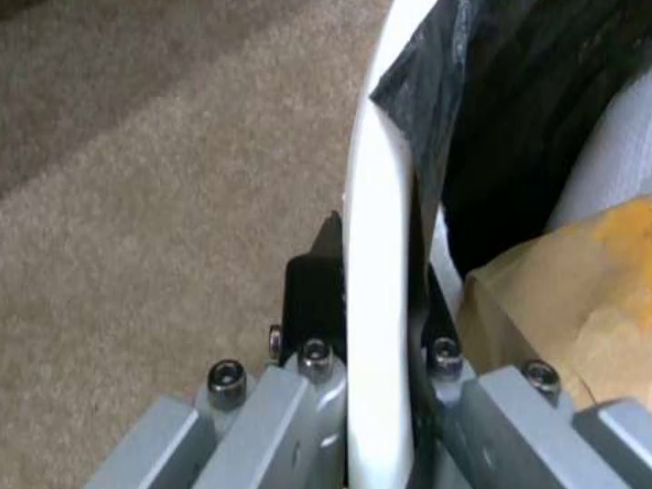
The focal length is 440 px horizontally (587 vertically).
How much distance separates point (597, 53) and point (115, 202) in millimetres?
344

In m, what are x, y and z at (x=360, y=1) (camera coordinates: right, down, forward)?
(0.039, -0.206, 0.501)

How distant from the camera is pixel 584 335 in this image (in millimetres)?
131

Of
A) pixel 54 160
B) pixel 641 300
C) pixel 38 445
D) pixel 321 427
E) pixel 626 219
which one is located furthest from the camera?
pixel 54 160

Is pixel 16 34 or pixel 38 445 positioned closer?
pixel 38 445

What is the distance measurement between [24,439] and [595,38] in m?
0.37

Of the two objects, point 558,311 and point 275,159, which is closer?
point 558,311

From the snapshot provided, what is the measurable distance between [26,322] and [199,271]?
0.13 meters

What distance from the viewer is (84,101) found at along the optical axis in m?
0.39

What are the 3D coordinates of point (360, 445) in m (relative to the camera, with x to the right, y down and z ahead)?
(0.007, 0.031, 0.090)

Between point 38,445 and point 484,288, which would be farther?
point 38,445

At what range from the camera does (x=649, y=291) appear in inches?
5.12

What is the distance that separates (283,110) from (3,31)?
26.4cm

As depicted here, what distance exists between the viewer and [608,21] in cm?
16.5

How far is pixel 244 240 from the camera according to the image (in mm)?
379

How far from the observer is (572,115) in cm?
19.1

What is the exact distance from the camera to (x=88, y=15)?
42.0 cm

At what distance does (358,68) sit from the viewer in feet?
1.54

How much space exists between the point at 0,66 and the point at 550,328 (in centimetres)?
45.8

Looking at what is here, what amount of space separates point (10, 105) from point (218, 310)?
0.756ft

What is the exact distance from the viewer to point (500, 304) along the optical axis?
155 mm

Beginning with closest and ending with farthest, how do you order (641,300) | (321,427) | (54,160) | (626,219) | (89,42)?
(321,427), (641,300), (626,219), (54,160), (89,42)

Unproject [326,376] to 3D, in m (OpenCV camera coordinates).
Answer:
(0.000, 0.020, 0.089)
